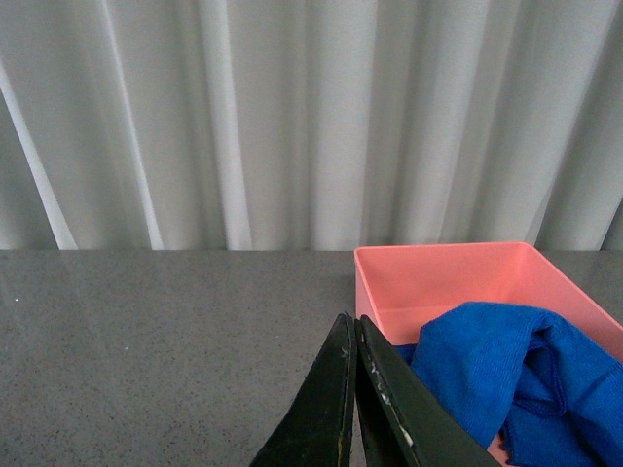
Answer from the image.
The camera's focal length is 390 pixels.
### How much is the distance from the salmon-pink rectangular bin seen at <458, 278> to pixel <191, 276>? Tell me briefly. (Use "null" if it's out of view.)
About 0.415m.

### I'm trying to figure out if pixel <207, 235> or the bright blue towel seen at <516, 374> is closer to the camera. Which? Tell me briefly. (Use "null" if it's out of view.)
It's the bright blue towel seen at <516, 374>.

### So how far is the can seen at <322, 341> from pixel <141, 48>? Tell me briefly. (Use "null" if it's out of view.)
null

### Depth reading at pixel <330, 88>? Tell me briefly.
That's 0.567m.

